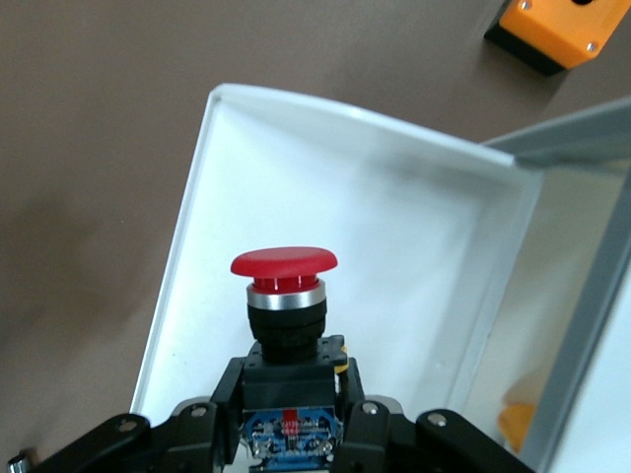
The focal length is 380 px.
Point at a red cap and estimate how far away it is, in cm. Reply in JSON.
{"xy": [284, 262], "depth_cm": 13.6}
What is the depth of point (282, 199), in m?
0.242
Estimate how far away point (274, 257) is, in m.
0.140
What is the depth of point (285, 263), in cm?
13.5
